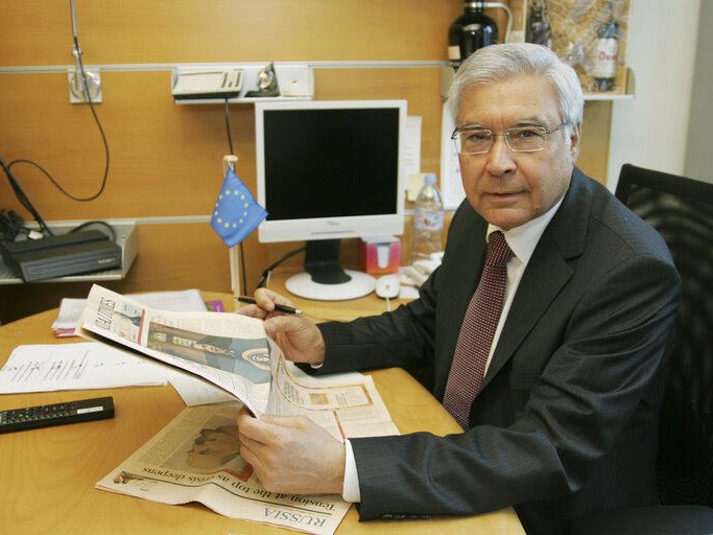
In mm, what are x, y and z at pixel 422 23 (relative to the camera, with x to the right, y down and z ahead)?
(226, -837, 2149)

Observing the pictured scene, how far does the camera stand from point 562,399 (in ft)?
3.06

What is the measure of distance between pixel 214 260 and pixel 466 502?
1.59 meters

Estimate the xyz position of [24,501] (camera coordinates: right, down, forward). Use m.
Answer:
(-0.46, 0.33, 0.87)

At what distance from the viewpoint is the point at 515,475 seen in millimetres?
868

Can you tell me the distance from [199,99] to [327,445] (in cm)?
141

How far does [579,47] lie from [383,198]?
2.87 ft

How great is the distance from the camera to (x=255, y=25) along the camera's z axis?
2060 millimetres

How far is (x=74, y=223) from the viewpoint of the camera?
214 cm

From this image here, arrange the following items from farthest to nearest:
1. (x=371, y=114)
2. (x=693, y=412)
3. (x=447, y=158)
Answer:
(x=447, y=158), (x=371, y=114), (x=693, y=412)

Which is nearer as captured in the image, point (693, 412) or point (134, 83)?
point (693, 412)

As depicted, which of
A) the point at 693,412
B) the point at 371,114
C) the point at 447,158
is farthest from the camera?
the point at 447,158

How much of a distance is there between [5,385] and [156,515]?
0.56m

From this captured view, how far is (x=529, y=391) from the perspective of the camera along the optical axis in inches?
41.9

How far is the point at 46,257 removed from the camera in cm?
185

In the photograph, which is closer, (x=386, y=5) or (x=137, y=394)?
(x=137, y=394)

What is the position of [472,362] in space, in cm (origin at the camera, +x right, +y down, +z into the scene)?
(22, 18, 120)

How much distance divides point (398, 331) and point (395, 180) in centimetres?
71

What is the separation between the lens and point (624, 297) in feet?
3.20

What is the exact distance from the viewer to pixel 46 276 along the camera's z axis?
1.85 m

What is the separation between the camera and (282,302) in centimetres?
131

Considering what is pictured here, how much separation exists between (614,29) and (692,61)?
0.52m

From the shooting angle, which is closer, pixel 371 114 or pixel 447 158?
pixel 371 114
